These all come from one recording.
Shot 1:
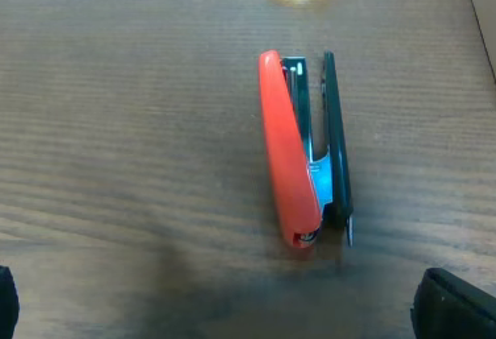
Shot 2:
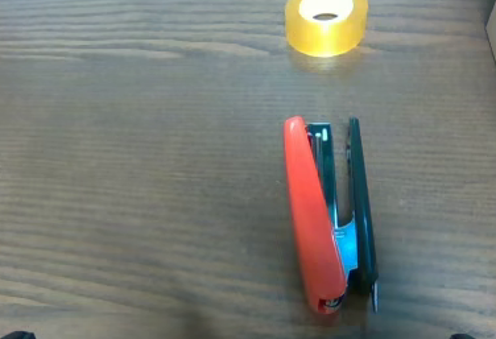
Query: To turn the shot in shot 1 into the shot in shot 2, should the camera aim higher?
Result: Yes.
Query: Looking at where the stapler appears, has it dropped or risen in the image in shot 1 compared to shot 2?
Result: Risen.
